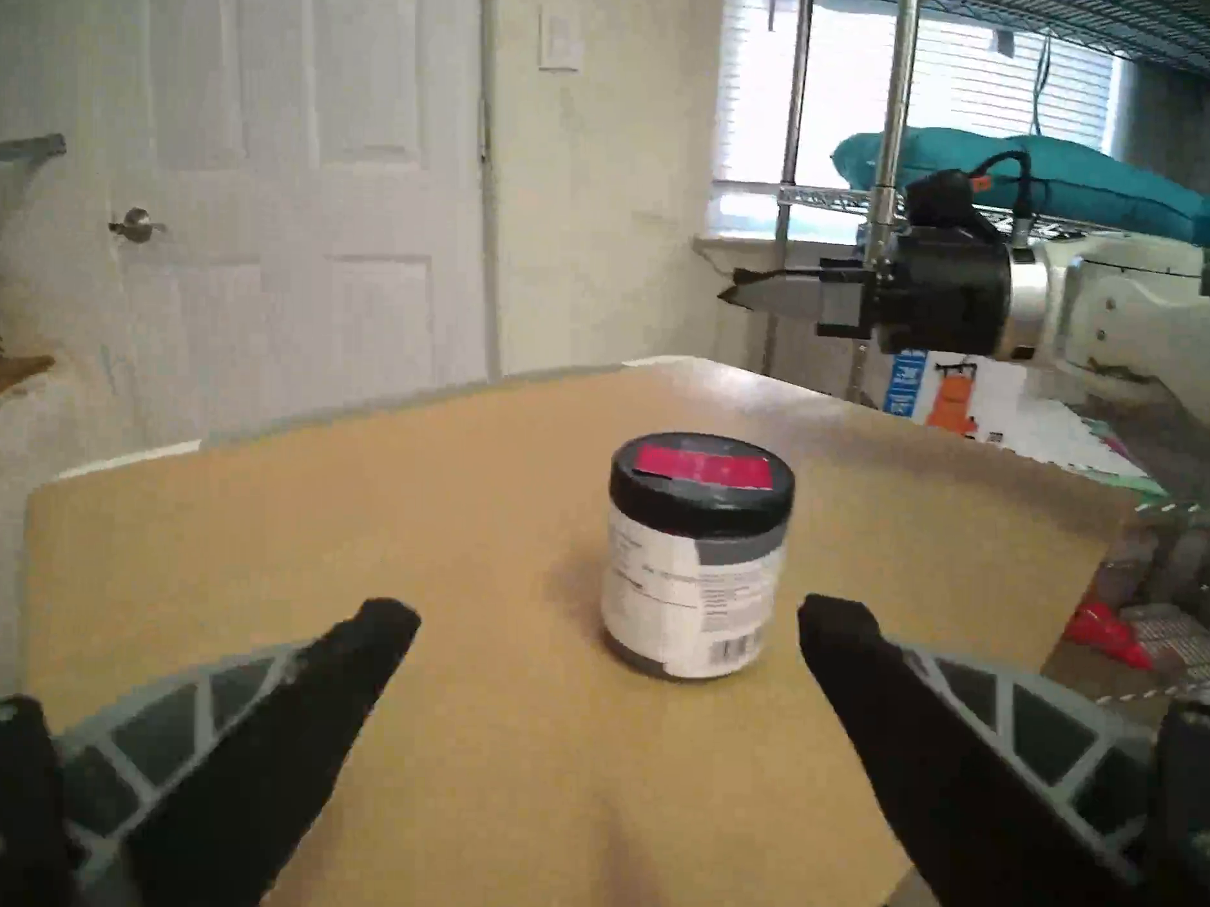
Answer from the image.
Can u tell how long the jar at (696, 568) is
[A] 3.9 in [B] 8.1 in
A
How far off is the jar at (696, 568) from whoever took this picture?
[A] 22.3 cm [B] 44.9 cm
A
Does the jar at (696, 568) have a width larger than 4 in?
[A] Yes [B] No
B
